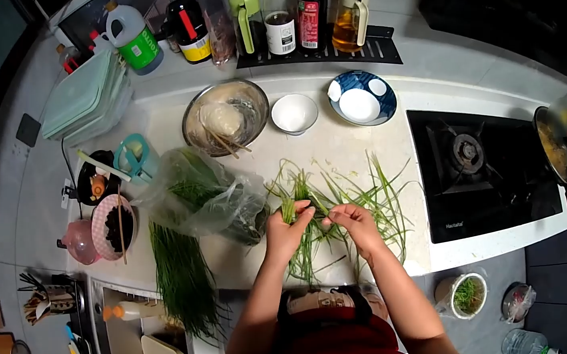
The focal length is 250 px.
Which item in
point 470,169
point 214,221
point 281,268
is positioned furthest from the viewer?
point 470,169

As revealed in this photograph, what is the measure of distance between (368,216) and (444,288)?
1229 millimetres

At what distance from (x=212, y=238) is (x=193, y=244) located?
61mm

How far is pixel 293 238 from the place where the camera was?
407mm

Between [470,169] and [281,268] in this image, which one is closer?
[281,268]

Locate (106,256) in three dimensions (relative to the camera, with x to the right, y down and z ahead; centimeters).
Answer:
(-55.4, 23.7, 58.6)

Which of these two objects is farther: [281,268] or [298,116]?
[298,116]

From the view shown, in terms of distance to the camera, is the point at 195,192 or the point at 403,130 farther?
the point at 403,130

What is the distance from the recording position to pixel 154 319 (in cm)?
77.1

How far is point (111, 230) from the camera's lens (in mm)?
642

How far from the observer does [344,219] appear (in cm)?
42.8

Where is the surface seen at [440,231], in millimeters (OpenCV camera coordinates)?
(448, 157, 588)

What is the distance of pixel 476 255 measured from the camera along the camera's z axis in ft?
1.802

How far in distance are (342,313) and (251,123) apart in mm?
585

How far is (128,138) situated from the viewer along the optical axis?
69.3 cm

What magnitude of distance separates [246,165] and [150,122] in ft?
1.494

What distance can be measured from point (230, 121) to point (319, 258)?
1.513 ft

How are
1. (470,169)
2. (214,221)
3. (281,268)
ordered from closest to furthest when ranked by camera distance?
(281,268), (214,221), (470,169)

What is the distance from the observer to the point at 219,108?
0.708m

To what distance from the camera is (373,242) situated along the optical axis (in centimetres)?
40.1

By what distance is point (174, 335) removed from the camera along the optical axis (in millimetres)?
733

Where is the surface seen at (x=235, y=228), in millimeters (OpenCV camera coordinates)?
(-110, 117, 549)

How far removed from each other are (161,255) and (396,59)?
784 mm
